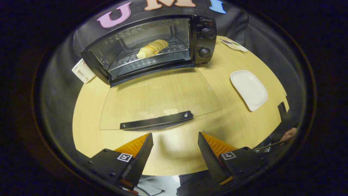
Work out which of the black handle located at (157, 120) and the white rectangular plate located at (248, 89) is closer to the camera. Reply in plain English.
Looking at the black handle located at (157, 120) and the white rectangular plate located at (248, 89), what sits nearer the lens is the black handle.
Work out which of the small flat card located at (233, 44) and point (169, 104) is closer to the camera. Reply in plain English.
Looking at the small flat card located at (233, 44) and point (169, 104), what sits nearer the lens is point (169, 104).
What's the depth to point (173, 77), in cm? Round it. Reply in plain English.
Seen from the camera, point (173, 77) lies at a depth of 25 cm.
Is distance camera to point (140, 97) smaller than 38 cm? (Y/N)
Y.
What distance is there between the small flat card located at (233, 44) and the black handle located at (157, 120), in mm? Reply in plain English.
The distance from the small flat card located at (233, 44) to the black handle located at (157, 120) is 637 mm.
